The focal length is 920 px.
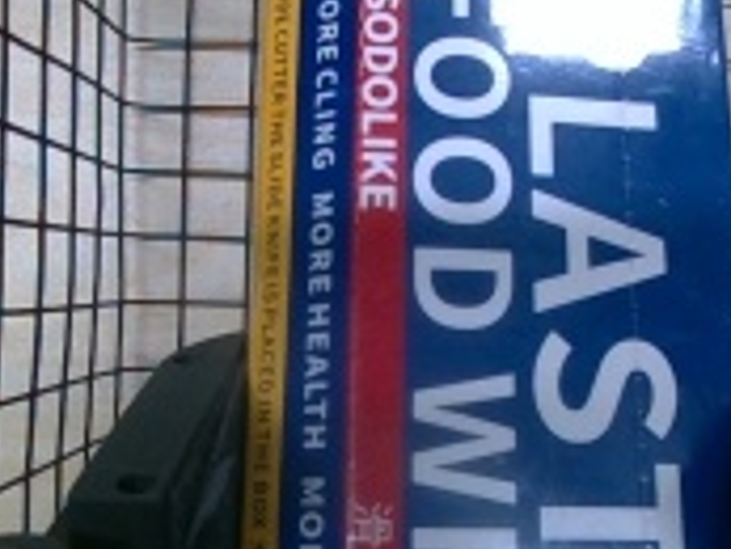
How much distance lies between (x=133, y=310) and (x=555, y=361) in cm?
12.3

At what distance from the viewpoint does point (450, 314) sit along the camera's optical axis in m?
0.08

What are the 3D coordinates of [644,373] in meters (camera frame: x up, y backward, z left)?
(-0.009, -0.083, -0.025)

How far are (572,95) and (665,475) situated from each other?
0.122ft

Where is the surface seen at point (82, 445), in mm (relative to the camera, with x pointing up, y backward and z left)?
(-35, -185, 57)

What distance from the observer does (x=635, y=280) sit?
0.279ft

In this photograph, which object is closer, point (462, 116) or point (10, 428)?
point (462, 116)

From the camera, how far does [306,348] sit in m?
0.08

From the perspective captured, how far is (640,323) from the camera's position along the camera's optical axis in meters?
0.08

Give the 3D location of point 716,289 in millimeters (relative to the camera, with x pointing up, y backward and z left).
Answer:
(-1, -86, -33)

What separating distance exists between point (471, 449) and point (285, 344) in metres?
0.02

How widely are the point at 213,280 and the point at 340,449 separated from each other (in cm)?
11.3

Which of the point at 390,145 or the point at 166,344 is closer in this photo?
the point at 390,145

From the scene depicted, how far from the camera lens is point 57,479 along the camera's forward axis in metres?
0.19

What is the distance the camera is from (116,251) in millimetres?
185

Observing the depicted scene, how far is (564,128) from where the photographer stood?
8.9 centimetres

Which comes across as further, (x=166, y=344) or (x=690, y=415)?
(x=166, y=344)

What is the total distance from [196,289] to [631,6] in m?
0.12

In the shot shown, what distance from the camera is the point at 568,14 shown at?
93 mm

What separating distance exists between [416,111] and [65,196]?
0.12 m

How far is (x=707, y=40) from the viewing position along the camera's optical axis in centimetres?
9.3
